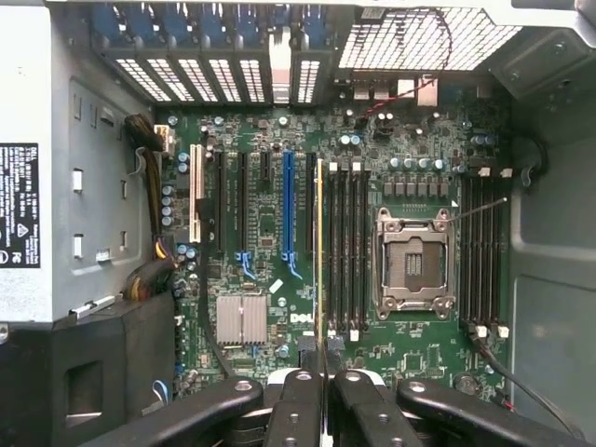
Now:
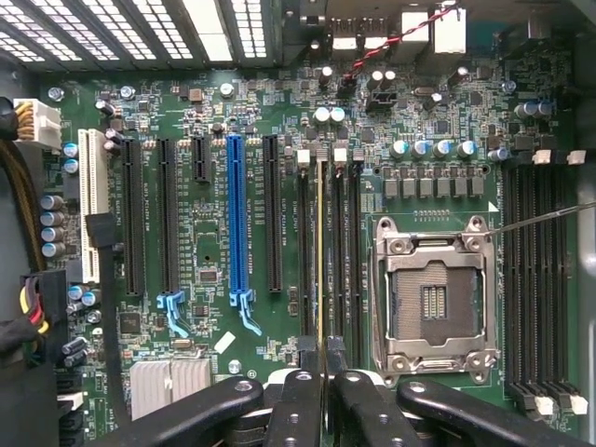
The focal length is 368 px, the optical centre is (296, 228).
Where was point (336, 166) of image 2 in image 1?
[353, 173]
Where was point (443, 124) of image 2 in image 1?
[424, 148]
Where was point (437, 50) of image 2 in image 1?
[419, 104]
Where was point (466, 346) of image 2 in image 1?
[433, 293]
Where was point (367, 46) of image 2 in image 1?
[375, 97]
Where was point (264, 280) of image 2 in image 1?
[302, 246]
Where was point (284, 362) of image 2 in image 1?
[314, 300]
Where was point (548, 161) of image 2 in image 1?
[488, 175]
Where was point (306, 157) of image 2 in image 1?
[335, 167]
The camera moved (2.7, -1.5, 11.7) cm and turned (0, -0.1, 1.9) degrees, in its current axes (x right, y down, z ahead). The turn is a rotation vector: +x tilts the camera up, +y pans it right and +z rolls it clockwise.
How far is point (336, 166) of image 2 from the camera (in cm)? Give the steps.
In image 1: (353, 173)
Lens distortion: small
With the camera's turn undone = (353, 173) rotated by (0, 0.1, -1.9) degrees = (352, 171)
Parallax in x = 352 - 336 = 16 px
Pixels from centre = 352 - 296 = 56 px
Depth = (focal length * move right - pixels from centre * move ahead) / parallax = (368 * 2.7 - 56 * 11.7) / 16 = (993.6 - 655.2) / 16 = 338.4 / 16 = 21.1 cm
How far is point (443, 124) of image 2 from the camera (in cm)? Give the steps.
In image 1: (424, 148)
Lens distortion: small
With the camera's turn undone = (424, 148) rotated by (0, 0.1, -1.9) degrees = (422, 144)
Parallax in x = 422 - 443 = -21 px
Pixels from centre = 422 - 296 = 126 px
Depth = (focal length * move right - pixels from centre * move ahead) / parallax = (368 * 2.7 - 126 * 11.7) / (-21) = (993.6 - 1474.2) / (-21) = -480.6 / (-21) = 22.9 cm
